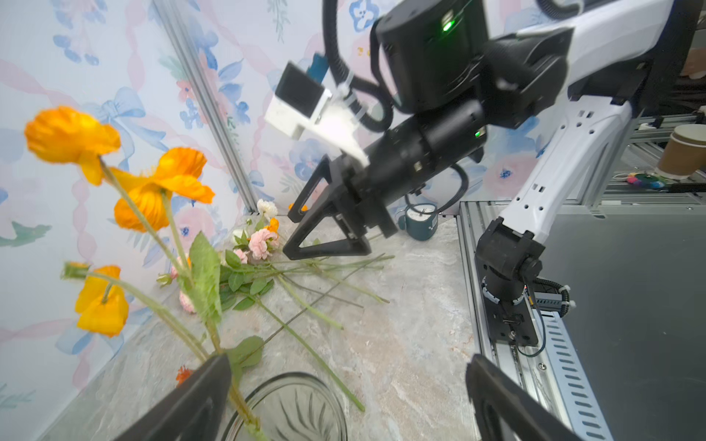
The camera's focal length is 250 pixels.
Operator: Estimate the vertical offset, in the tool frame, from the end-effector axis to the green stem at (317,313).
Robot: 11.1in down.
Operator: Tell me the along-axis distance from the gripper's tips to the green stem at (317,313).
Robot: 11.9in forward.
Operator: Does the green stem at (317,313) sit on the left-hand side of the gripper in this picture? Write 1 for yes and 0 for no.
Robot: 1
